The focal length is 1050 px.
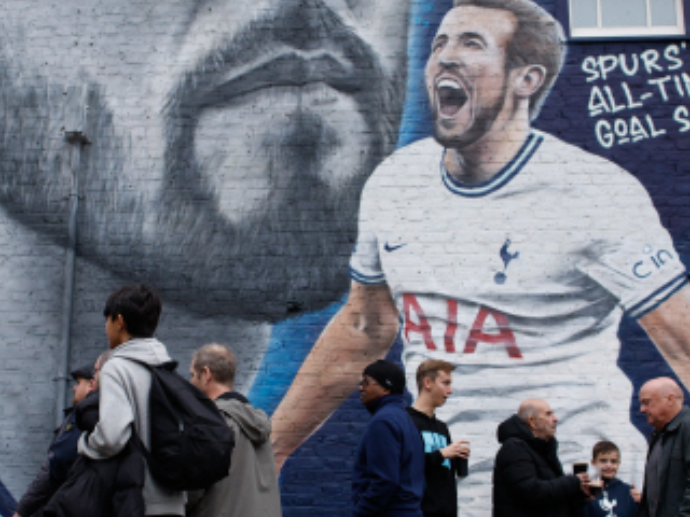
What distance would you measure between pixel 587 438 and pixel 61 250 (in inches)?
170

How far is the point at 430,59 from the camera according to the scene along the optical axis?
8798 mm

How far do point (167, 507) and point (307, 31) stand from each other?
17.5 feet

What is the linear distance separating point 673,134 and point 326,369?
11.0 ft

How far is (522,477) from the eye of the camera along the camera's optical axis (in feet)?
21.2

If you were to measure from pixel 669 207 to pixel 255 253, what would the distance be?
128 inches

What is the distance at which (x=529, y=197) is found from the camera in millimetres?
8502

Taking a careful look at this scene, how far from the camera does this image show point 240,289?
827cm

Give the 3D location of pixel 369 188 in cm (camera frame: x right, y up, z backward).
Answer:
(19, 56, -848)

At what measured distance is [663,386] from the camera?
6.07m

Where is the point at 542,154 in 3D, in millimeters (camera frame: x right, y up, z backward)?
(1557, 831, -8599)

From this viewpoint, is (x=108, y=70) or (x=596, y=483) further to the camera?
(x=108, y=70)

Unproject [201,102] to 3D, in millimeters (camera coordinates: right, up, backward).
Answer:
(-1191, 1292, -8649)

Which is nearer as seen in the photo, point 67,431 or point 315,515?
point 67,431

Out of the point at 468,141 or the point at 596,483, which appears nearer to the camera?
the point at 596,483

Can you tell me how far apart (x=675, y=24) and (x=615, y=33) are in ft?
1.75

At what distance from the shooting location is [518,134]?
28.3 feet

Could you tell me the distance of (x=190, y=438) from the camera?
432 cm

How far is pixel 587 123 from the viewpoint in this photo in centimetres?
869

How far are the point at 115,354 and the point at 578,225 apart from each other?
16.2 feet

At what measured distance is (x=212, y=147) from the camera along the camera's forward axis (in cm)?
854
